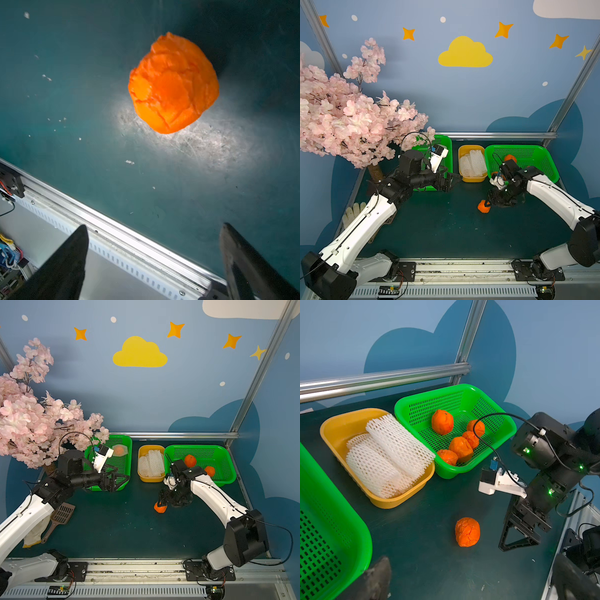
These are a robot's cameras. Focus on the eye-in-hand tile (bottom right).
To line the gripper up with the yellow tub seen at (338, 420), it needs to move 30.5cm to the left.
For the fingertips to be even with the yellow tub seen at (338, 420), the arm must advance 31.6cm.
